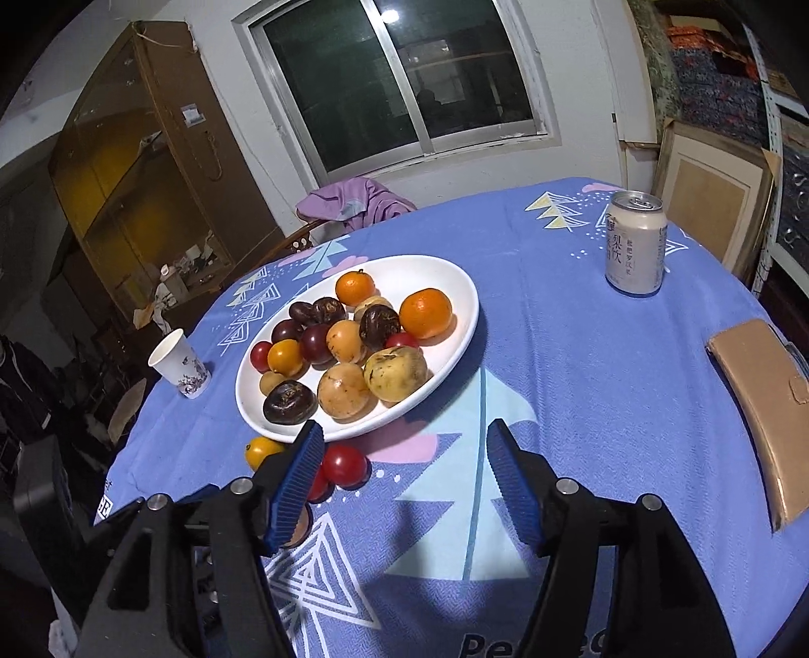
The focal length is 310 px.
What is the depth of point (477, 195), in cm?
52.8
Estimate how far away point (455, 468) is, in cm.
19.3
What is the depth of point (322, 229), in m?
1.385
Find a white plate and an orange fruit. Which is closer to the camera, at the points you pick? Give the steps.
White plate: at (397, 275), depth ≈ 36.6 cm
Orange fruit: at (425, 314), depth ≈ 25.6 cm
Comparison: 25.6 < 36.6
Closer to the camera: orange fruit
